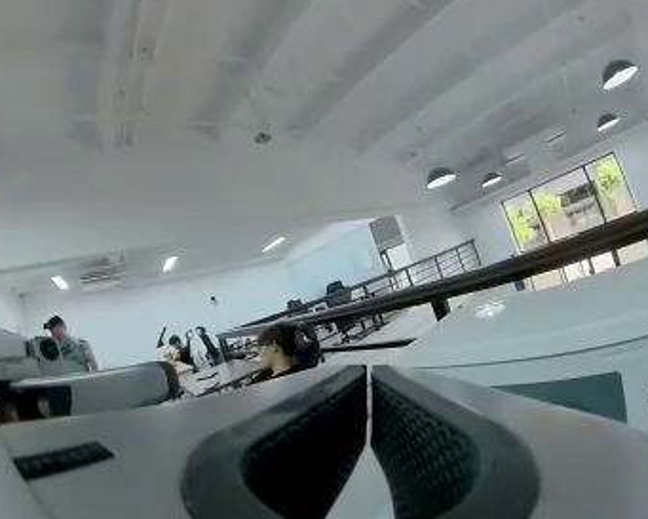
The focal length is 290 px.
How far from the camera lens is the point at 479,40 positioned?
119.25 inches

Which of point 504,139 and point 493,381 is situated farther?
point 504,139

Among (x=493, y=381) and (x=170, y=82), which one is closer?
(x=493, y=381)

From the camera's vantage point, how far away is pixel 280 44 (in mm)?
2530

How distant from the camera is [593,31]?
246.2 cm

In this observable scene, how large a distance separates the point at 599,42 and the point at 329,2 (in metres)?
4.711

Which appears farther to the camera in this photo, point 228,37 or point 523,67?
point 523,67

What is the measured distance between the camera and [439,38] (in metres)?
2.979

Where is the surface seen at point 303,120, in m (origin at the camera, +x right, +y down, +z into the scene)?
(-0.382, -2.227, 4.344)

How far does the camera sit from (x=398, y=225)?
538.7cm

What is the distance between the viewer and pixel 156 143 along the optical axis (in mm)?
3594

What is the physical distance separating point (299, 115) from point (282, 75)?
3.047 ft

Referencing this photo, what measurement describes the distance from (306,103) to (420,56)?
181.6 cm

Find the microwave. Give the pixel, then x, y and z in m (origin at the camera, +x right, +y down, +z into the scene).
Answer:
[614,350], at (0.268, 0.096, 0.188)

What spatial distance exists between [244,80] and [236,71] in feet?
0.621

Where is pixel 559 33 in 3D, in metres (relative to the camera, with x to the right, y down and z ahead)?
(3.451, -3.365, 2.640)

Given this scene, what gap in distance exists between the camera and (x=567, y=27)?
98.80 inches

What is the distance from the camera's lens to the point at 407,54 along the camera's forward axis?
10.555 ft
